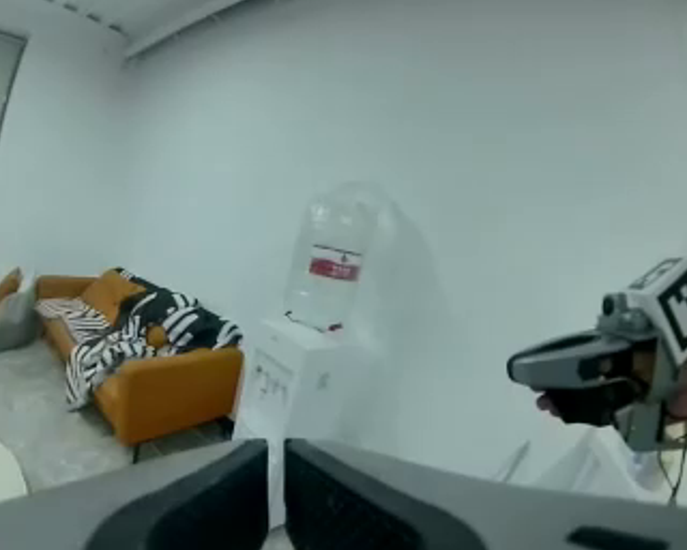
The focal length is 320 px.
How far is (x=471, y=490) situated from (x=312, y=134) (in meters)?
1.65

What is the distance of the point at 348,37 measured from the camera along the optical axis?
144.6 centimetres

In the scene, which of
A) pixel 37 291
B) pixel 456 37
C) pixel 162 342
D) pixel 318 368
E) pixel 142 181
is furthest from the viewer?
pixel 142 181

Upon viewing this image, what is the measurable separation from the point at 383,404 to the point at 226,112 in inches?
73.88

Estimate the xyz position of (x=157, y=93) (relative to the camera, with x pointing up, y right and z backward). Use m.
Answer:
(1.580, -1.513, -2.243)

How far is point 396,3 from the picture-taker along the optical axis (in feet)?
4.36

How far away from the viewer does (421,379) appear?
127.0 centimetres

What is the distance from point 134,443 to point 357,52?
2.12 meters

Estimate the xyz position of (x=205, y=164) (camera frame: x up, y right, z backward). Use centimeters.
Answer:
(72.7, -87.1, -189.6)

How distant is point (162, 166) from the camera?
7.023 feet

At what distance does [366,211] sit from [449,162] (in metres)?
0.42

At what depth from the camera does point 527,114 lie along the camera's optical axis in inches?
43.65

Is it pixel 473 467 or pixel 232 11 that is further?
pixel 232 11

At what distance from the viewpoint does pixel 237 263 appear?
1735 mm

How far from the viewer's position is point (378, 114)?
1.38 meters

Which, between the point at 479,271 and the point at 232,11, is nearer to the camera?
the point at 479,271

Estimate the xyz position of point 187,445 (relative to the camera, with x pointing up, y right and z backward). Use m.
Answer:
(-0.921, -0.790, -1.463)

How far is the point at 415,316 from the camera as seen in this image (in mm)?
1294

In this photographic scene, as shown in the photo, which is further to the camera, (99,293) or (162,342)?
(99,293)

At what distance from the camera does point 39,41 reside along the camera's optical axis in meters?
1.69

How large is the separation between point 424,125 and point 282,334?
100.4 centimetres

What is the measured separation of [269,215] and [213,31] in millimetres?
1627

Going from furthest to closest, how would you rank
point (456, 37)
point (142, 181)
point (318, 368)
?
1. point (142, 181)
2. point (456, 37)
3. point (318, 368)
